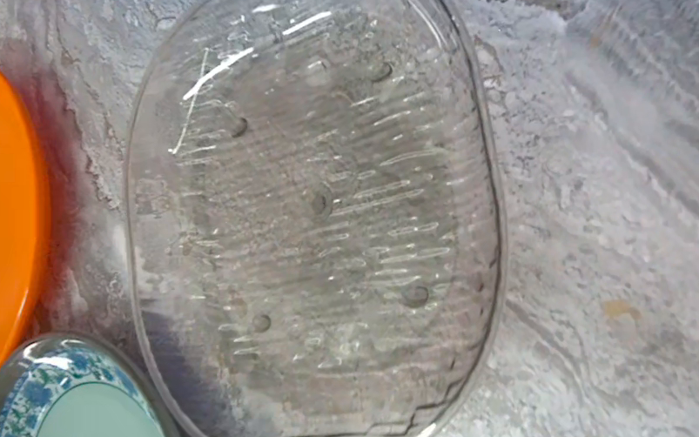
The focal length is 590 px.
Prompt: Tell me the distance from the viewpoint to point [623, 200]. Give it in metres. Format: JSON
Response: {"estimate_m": 0.141}

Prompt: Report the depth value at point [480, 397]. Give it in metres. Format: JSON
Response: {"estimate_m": 0.166}

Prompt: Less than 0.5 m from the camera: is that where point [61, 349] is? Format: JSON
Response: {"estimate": true}

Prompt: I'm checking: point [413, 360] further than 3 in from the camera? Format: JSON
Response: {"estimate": true}

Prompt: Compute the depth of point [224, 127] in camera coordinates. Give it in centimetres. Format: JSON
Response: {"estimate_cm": 22.8}

